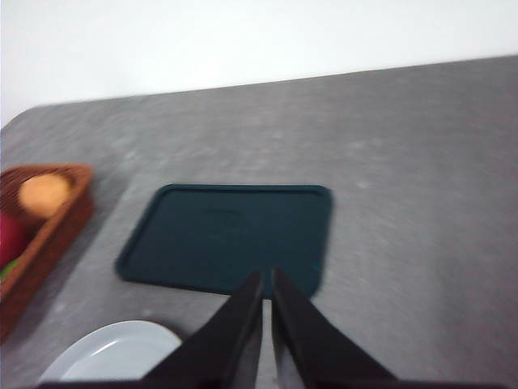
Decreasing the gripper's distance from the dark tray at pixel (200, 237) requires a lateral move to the left.
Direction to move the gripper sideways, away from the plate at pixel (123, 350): right.
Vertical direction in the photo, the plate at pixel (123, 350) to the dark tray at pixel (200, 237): up.
